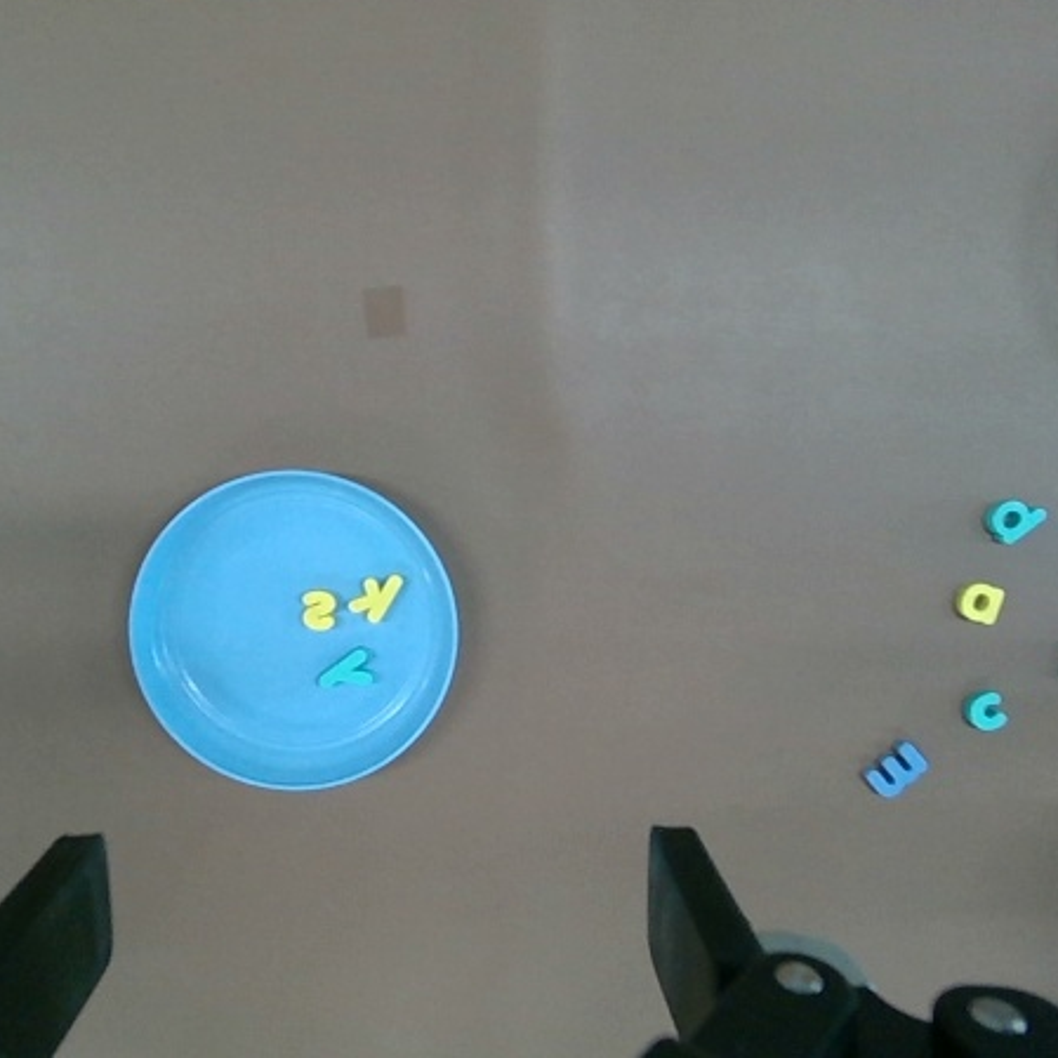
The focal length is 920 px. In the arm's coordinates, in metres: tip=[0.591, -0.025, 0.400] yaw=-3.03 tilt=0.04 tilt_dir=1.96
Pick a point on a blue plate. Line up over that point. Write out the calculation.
Blue plate: pixel (295, 670)
Going straight down, the gripper lands at: (416, 524)
Error right in the image ≈ -0.078 m
Error up in the image ≈ -0.093 m
Image right, in the arm's axes = (cos(yaw), sin(yaw)) = (cos(-3.03), sin(-3.03)) = (-0.994, -0.111)
Image up, in the arm's axes = (-sin(yaw), cos(yaw)) = (0.111, -0.994)
Move = error right * image right + error up * image up = -0.078 * (-0.994, -0.111) + (-0.093) * (0.111, -0.994) = (0.067, 0.101) m
New position = tip + move = (0.591, -0.025) + (0.067, 0.101) = (0.658, 0.076) m
Length of the move = sqrt(0.067^2 + 0.101^2) = 0.121 m
Lined up before the move (within 0.02 m)? 0.121 >= 0.02, so no
